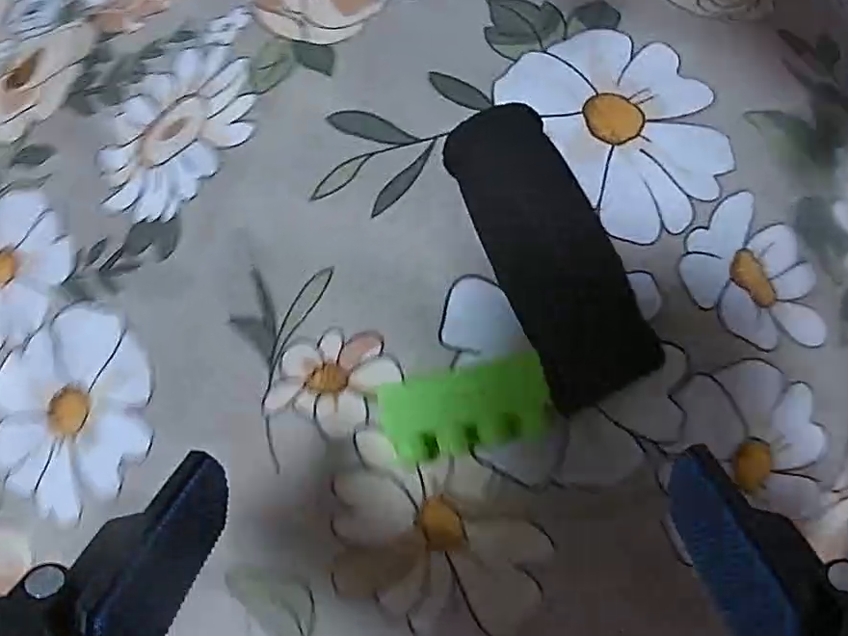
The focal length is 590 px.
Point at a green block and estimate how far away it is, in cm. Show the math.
Location: (491, 403)
Opposite edges: (455, 369), (473, 449)
Size in the image = √((473 - 455)² + (449 - 369)²) = 82 px
Actual size ≈ 2.1 cm
Distance = focal length · actual size / size in the image = 590 · 2.1 / 82 = 15.1 cm
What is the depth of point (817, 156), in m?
0.182
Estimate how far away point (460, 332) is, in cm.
17.4
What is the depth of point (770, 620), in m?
0.072
